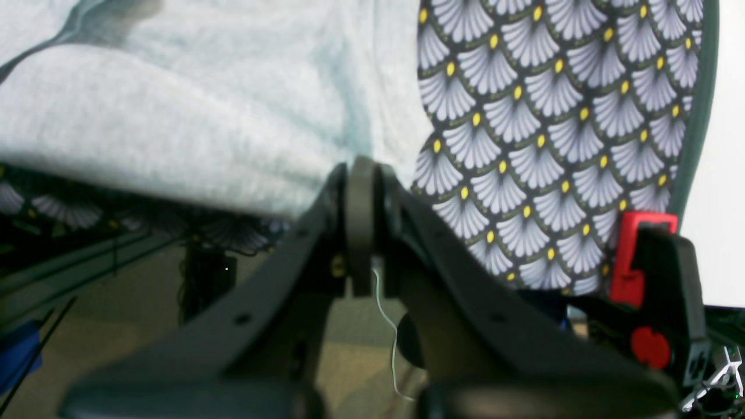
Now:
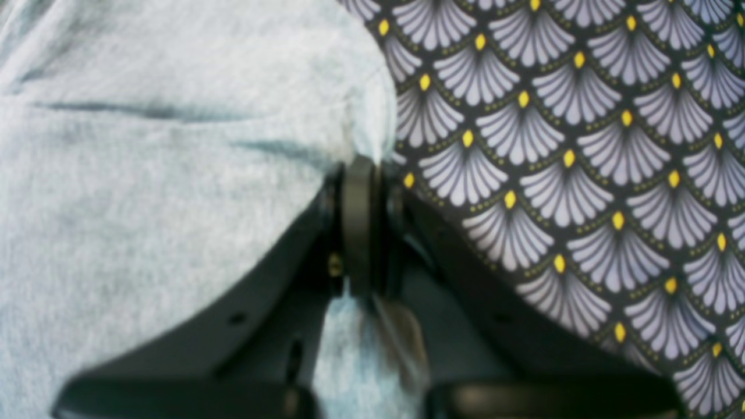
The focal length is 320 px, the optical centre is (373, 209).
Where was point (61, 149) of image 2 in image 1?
out of view
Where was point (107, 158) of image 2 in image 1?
out of view
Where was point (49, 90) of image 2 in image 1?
out of view
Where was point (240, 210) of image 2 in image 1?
out of view
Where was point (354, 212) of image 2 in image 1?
moved
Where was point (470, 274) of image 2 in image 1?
on the gripper
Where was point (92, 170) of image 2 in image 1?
out of view
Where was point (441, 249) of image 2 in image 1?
on the gripper
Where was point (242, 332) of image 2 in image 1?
on the gripper
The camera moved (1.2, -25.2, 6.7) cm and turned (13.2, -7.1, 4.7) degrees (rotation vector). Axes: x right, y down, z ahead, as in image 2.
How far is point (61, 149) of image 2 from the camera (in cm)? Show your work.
Same point in image 1: out of view, so can't triangulate
Depth by eye ≈ 12.5 cm
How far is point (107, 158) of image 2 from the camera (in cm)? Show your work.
Same point in image 1: out of view, so can't triangulate
Depth by eye ≈ 12.6 cm
